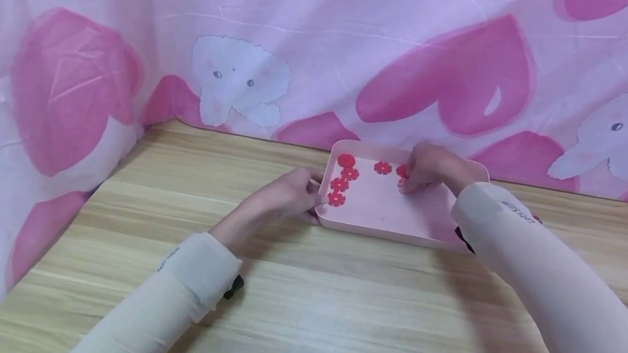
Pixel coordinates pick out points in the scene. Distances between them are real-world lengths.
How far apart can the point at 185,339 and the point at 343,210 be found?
280 millimetres

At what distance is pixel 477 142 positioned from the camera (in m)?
0.536

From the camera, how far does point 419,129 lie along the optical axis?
0.540 metres

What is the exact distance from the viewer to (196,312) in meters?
0.350

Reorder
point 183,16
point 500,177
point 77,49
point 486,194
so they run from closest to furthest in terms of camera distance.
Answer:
point 486,194
point 77,49
point 183,16
point 500,177

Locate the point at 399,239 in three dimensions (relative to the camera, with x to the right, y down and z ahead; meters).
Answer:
(0.131, 0.106, 0.498)

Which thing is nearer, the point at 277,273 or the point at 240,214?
the point at 240,214

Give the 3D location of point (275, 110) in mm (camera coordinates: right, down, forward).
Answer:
(-67, -127, 570)

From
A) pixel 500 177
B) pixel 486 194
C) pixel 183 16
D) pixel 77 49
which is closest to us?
pixel 486 194

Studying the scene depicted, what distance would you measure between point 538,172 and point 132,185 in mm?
684

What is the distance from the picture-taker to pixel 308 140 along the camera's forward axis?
599mm

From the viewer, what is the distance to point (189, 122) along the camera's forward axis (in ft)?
2.084

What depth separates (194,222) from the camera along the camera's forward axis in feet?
1.717

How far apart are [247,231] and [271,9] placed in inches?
12.63

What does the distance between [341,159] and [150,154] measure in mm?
339

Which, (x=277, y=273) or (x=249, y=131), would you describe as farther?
(x=249, y=131)

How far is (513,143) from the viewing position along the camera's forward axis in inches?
20.53

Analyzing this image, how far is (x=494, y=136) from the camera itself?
51.7 centimetres

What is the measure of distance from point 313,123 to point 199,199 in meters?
0.233

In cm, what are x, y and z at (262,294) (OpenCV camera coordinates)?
(-6.7, 17.4, 44.5)

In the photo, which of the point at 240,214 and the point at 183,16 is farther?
the point at 183,16

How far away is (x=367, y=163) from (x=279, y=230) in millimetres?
210

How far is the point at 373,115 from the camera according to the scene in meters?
0.521
